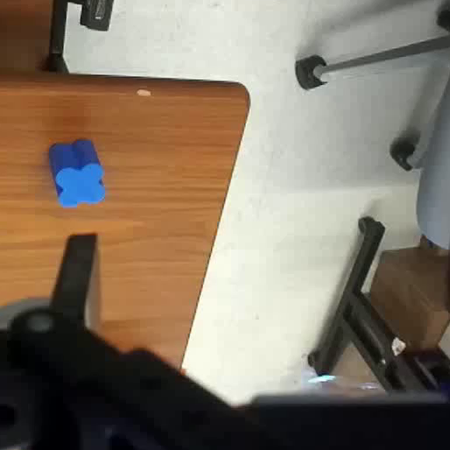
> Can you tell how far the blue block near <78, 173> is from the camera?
It's 18.4 in away.
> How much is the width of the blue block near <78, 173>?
About 1.5 in, judging by the image.
